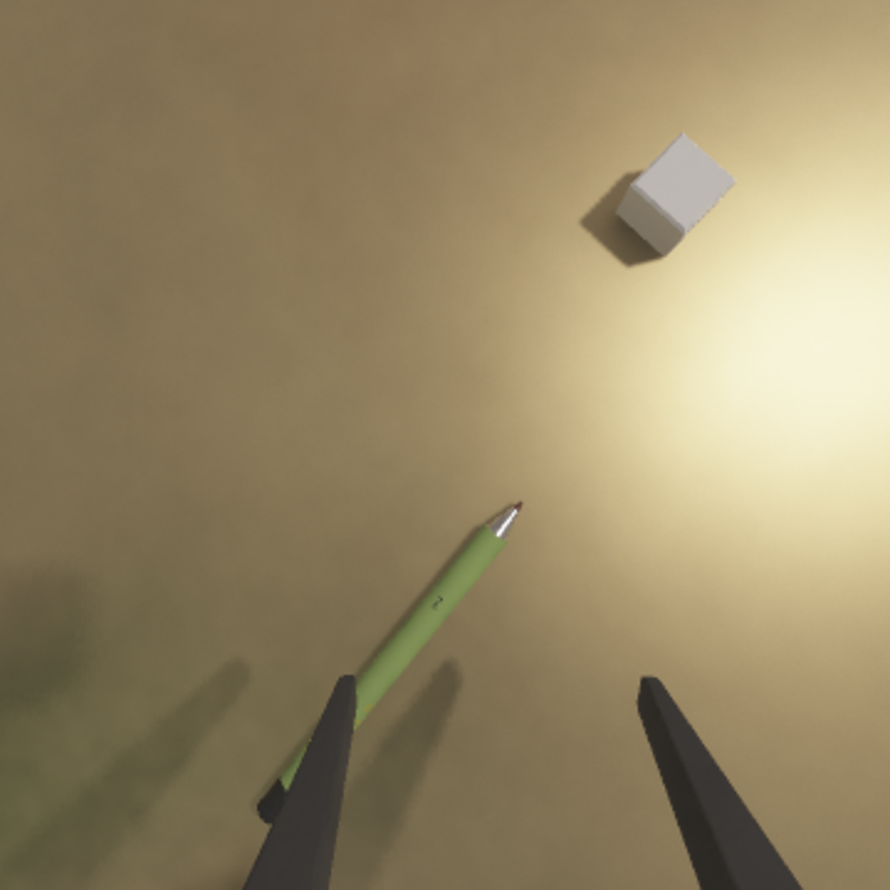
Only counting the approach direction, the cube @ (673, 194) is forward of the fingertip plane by 4 inches.
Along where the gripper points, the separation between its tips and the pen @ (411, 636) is 2 inches.
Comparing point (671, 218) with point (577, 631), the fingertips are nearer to point (577, 631).
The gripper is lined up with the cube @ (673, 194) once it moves 2 inches to the right and 4 inches up.
